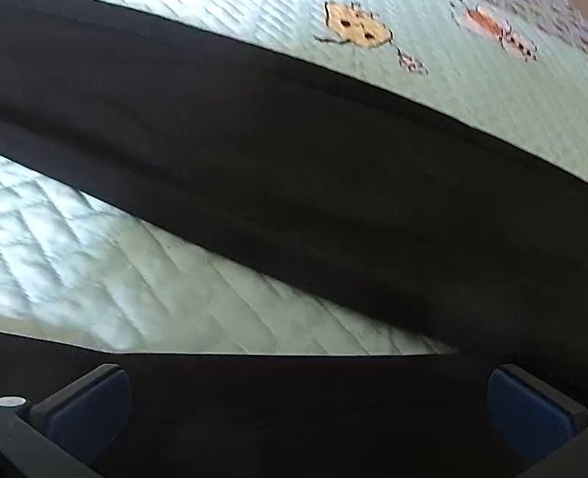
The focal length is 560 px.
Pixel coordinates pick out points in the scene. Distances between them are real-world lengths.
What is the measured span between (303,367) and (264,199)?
0.303ft

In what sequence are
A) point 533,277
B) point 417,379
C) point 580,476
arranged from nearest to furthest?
point 580,476 < point 417,379 < point 533,277

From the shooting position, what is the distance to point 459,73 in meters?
0.509

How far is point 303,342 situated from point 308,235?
0.056 m

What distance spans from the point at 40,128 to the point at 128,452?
0.164m

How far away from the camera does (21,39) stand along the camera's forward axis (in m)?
0.281

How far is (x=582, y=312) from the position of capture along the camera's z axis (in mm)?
281

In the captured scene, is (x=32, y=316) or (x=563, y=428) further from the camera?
(x=32, y=316)

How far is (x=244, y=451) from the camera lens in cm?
17.6

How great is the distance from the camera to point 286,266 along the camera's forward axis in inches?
9.59

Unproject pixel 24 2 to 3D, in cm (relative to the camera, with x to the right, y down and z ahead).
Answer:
(-17.3, -15.0, 30.3)

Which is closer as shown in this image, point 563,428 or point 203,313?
point 563,428

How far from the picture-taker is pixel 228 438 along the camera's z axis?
178 millimetres

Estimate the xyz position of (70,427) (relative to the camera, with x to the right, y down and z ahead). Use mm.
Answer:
(-48, 40, 107)

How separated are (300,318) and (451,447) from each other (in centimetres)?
8.1

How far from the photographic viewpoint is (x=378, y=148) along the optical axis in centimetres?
32.6

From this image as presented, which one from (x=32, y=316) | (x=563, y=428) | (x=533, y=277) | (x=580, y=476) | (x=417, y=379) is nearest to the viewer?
(x=580, y=476)

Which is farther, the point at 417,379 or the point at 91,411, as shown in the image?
the point at 417,379

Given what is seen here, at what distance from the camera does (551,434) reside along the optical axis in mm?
103

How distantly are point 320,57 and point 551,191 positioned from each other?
199 millimetres

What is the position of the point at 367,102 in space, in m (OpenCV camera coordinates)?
(0.048, -0.090, 0.359)

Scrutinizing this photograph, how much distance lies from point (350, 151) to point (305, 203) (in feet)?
0.200

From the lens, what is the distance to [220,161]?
27.3 cm
